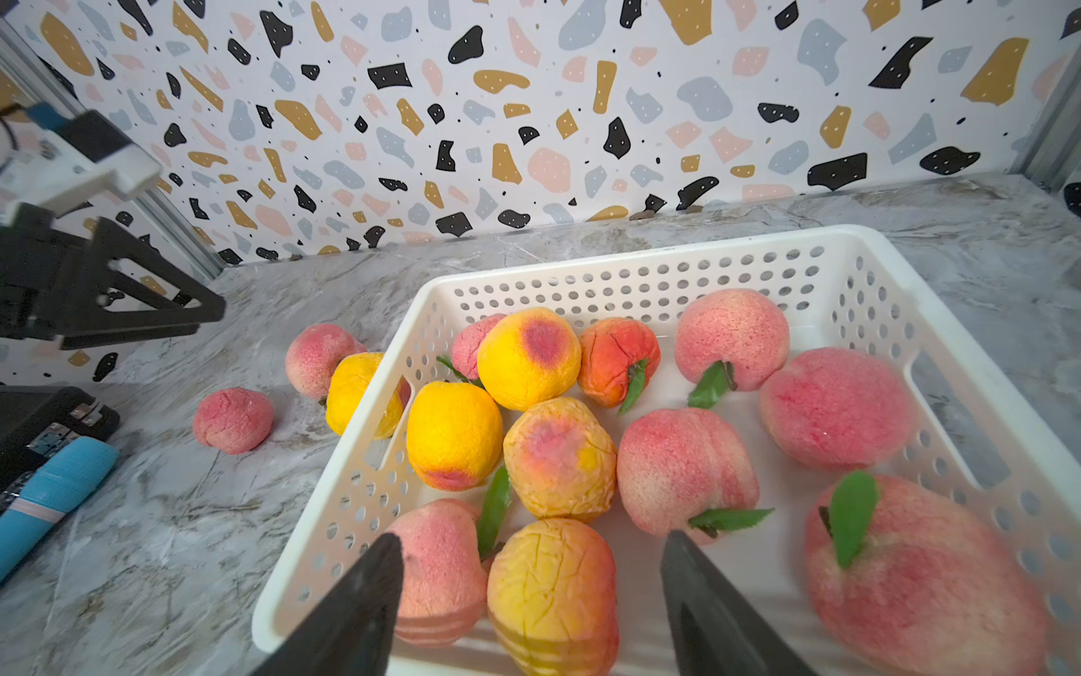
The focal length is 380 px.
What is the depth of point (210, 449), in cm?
39.2
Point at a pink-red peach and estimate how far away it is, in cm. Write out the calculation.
Location: (684, 470)
Endpoints: (622, 501), (745, 450)
Size in the image = √((745 − 622)² + (501 − 450)²) = 133 px
Real size ≈ 6.9 cm
Depth = focal length × real size ÷ size in the image = 380 × 6.9 ÷ 133 = 19.7 cm
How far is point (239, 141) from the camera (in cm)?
57.0
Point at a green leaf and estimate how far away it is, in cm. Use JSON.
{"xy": [853, 501], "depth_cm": 15.3}
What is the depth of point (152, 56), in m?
0.510
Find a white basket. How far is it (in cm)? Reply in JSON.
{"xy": [853, 299], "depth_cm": 25.9}
